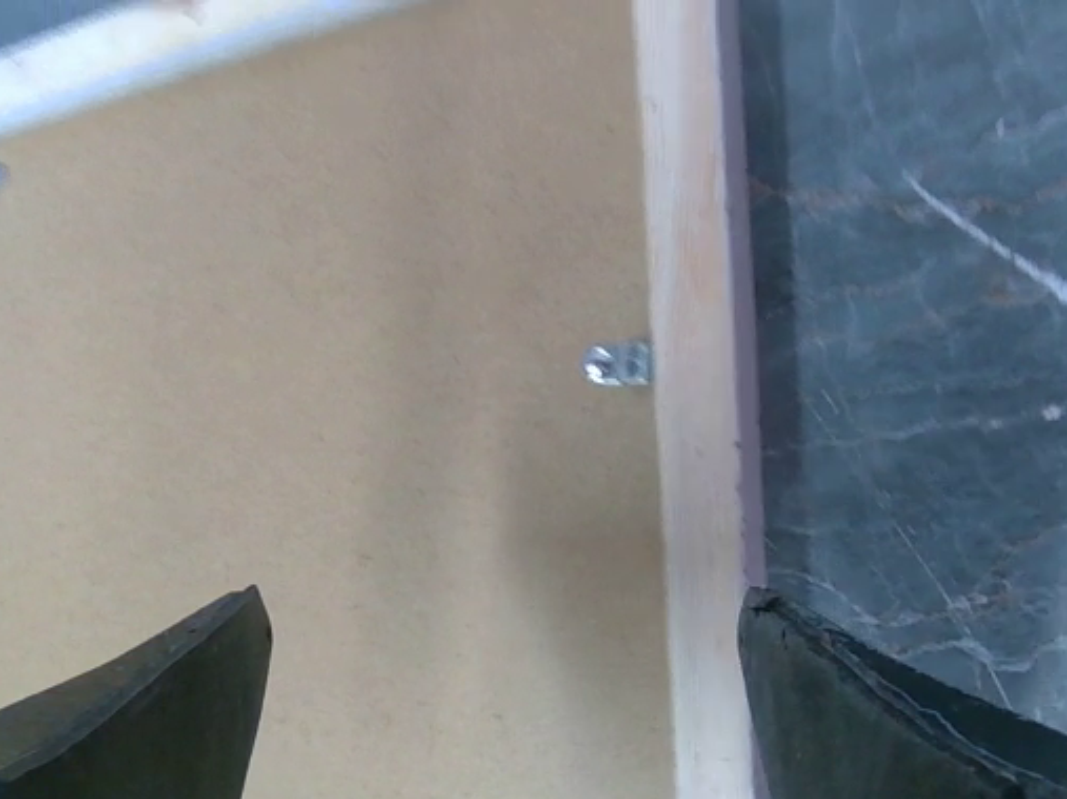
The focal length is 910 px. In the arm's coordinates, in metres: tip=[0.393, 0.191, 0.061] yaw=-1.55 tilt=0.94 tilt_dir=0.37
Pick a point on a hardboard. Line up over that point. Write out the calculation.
Hardboard: pixel (255, 381)
Where the gripper would land: (604, 580)
Gap right in the picture ~ -0.094 m
Gap up in the picture ~ 0.047 m
Picture right, in the arm's axes = (cos(yaw), sin(yaw)) = (cos(-1.55), sin(-1.55)) = (0.021, -1.000)
Picture up, in the arm's axes = (-sin(yaw), cos(yaw)) = (1.000, 0.021)
Move = gap right * picture right + gap up * picture up = -0.094 * (0.021, -1.000) + 0.047 * (1.000, 0.021) = (0.045, 0.095) m
New position = tip + move = (0.393, 0.191) + (0.045, 0.095) = (0.438, 0.286) m
Distance to move = sqrt(0.045**2 + 0.095**2) = 0.105 m
Lined up to begin with (within 0.02 m)? 0.105 >= 0.02, so no
